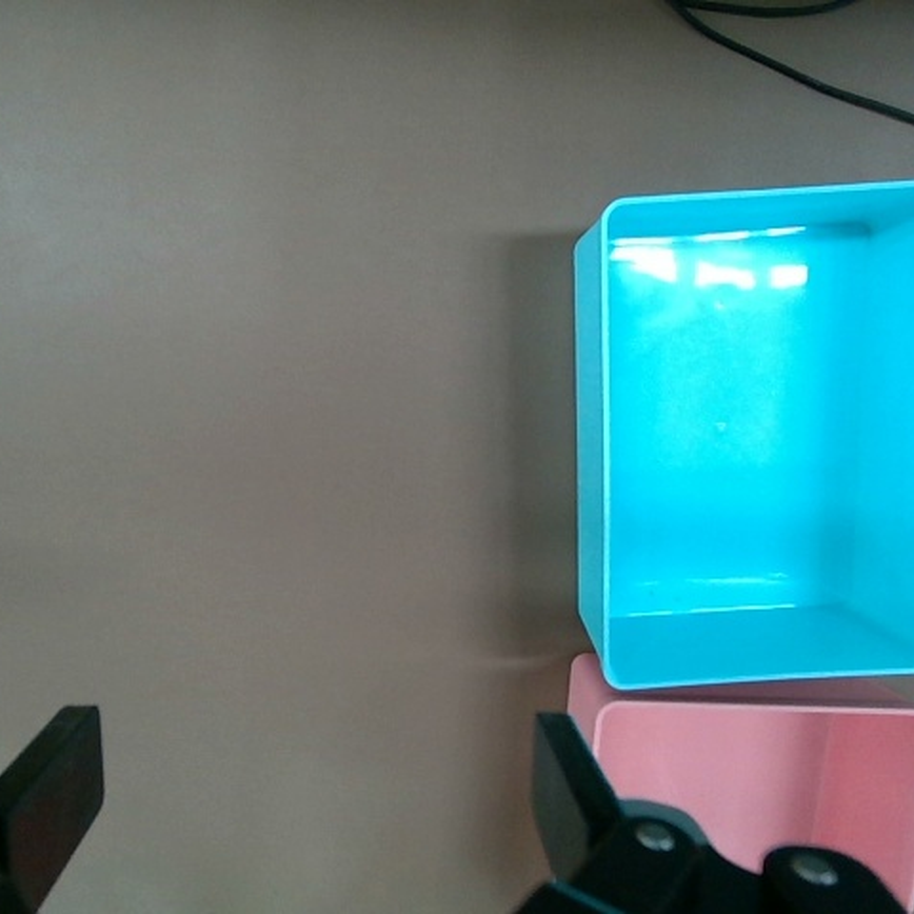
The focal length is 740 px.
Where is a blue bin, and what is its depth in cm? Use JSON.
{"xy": [775, 341], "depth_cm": 55.8}
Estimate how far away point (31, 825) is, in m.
0.119
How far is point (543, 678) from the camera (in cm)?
60.0
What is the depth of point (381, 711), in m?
0.604
